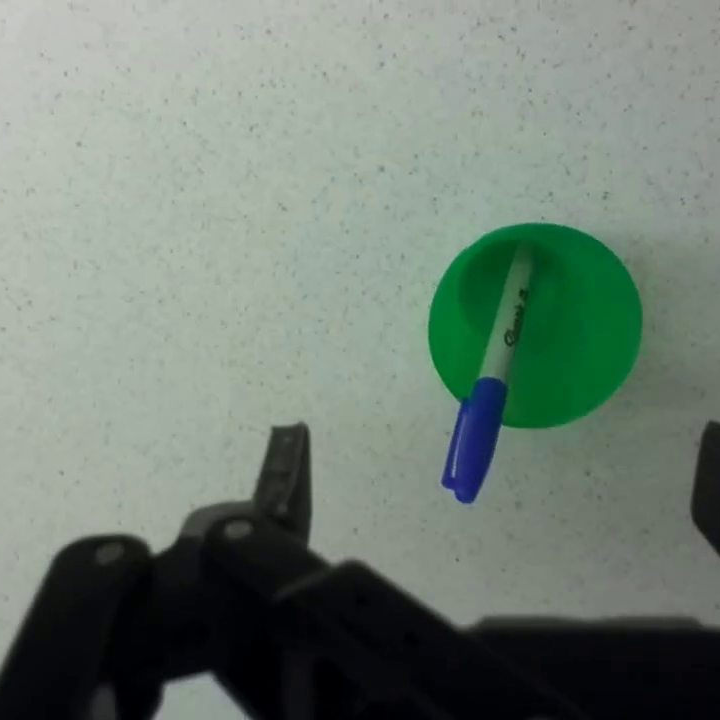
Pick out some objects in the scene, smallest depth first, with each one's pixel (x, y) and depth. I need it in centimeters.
1. blue marker: [473, 442]; 25.7 cm
2. green cup: [580, 335]; 30.9 cm

